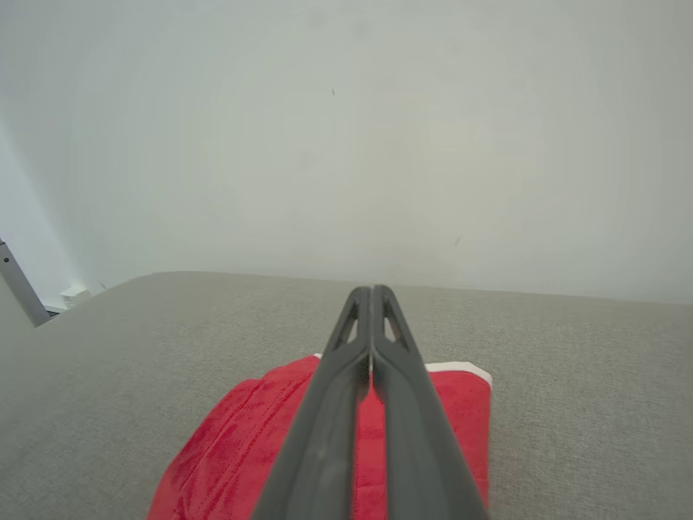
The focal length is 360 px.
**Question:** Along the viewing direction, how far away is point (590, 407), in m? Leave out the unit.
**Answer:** 0.224

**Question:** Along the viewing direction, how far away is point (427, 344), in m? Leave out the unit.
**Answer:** 0.318

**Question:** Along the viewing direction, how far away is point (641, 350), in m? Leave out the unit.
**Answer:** 0.268

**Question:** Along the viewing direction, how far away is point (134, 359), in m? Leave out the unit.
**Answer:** 0.380

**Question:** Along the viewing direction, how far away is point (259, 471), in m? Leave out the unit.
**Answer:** 0.182

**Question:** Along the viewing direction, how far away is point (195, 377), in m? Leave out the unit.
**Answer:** 0.332

